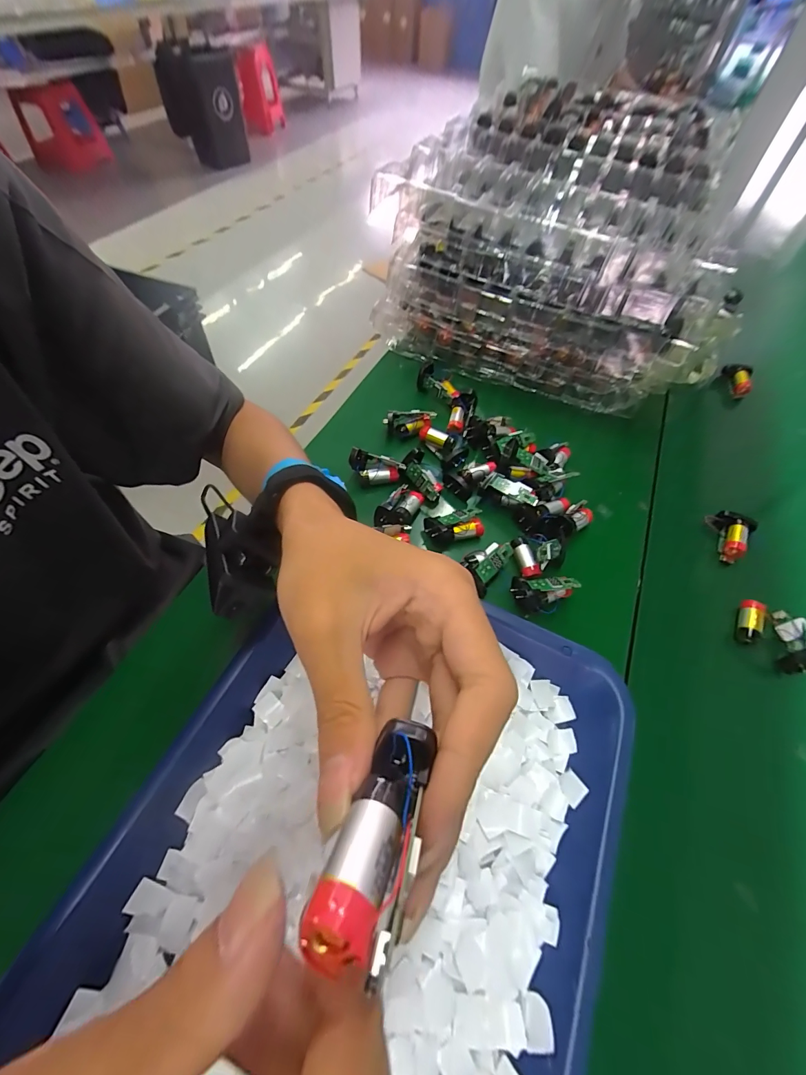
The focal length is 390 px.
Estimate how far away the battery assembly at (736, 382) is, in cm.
50.6
